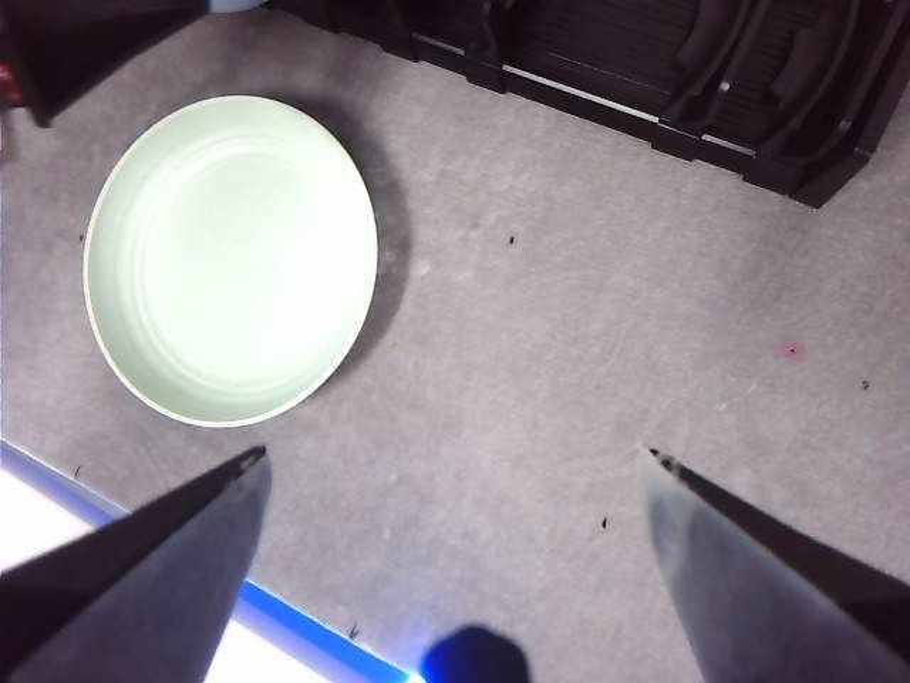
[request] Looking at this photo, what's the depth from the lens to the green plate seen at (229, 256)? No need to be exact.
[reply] ~16in
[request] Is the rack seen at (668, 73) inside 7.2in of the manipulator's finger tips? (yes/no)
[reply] no
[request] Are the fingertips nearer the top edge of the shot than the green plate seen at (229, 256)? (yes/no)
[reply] no
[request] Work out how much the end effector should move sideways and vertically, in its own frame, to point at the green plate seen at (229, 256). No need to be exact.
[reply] left: 6in, then down: 1in
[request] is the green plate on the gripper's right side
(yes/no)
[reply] no
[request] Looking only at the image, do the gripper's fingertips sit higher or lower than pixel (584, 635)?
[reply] higher
